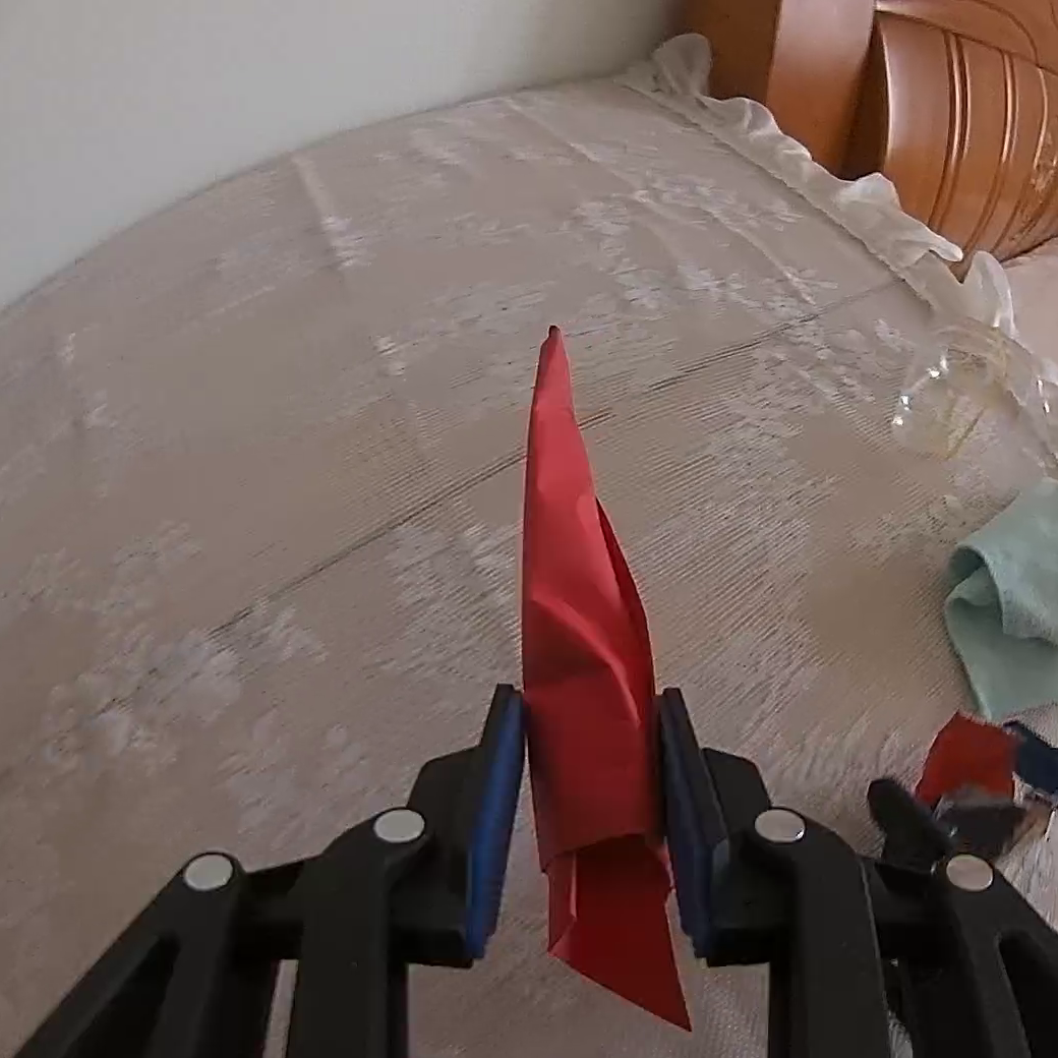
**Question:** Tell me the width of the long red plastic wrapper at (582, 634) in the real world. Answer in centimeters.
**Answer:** 2.6

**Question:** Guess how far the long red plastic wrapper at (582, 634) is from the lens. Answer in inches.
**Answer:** 4.7

